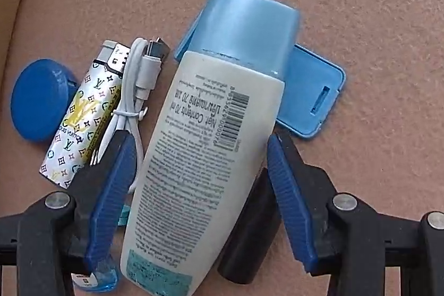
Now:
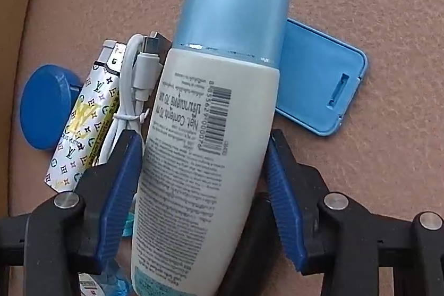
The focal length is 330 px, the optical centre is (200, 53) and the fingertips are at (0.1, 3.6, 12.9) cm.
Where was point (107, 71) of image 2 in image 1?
[107, 70]
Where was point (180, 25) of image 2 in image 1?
[197, 33]
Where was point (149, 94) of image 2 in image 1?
[149, 94]
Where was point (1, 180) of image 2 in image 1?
out of view
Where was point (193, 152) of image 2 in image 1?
[208, 147]
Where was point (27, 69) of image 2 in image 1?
[18, 61]
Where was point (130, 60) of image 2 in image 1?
[136, 61]
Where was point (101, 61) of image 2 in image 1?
[101, 60]
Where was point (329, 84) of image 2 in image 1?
[312, 94]
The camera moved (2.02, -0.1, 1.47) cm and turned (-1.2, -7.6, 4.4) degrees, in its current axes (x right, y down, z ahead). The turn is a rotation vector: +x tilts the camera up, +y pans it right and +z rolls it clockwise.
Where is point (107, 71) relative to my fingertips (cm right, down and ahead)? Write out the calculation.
In image 1: (107, 70)
Lens distortion: small
Without the rotation = (107, 70) rotated by (1.2, 7.6, -4.4) degrees = (154, 68)
Parallax in x = 154 - 107 = 47 px
Pixels from centre = 154 - 200 = -46 px
Depth = (focal length * move right - pixels from centre * move ahead) / parallax = (330 * 2.02 - (-46) * 1.47) / 47 = (666.6 - (-67.62)) / 47 = 734.22 / 47 = 15.6 cm
Right of the camera = (x - centre x) * depth / focal length = (107 - 200) * 15.6 / 330 = -4.4 cm
Down from the camera = (y - centre y) * depth / focal length = (71 - 53) * 15.6 / 330 = 0.9 cm
From the fingertips = (right, down, depth) - fingertips = (-4.4, 0.9, 15.6) - (0.1, 3.6, 12.9) = (-4.5, -2.7, 2.7) cm
Between the fingers? no
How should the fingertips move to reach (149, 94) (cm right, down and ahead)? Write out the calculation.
In image 1: (149, 94)
Lens distortion: small
Without the rotation = (149, 94) rotated by (1.2, 7.6, -4.4) degrees = (196, 89)
Parallax in x = 196 - 149 = 47 px
Pixels from centre = 196 - 200 = -4 px
Depth = (focal length * move right - pixels from centre * move ahead) / parallax = (330 * 2.02 - (-4) * 1.47) / 47 = (666.6 - (-5.88)) / 47 = 672.48 / 47 = 14.3 cm
Right of the camera = (x - centre x) * depth / focal length = (149 - 200) * 14.3 / 330 = -2.2 cm
Down from the camera = (y - centre y) * depth / focal length = (94 - 53) * 14.3 / 330 = 1.8 cm
From the fingertips = (right, down, depth) - fingertips = (-2.2, 1.8, 14.3) - (0.1, 3.6, 12.9) = (-2.3, -1.8, 1.4) cm
Between the fingers? no
